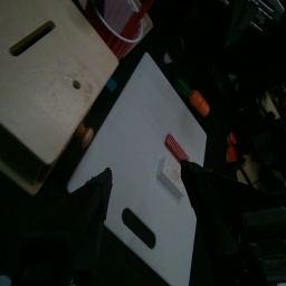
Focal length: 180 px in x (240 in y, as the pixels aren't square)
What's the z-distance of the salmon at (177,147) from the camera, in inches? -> 16.4 in
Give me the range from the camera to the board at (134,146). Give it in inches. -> 13.8 in
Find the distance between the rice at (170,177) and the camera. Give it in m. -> 0.356 m
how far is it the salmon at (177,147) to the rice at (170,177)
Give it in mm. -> 81 mm
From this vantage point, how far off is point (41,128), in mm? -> 152 mm
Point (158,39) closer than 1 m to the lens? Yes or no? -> yes
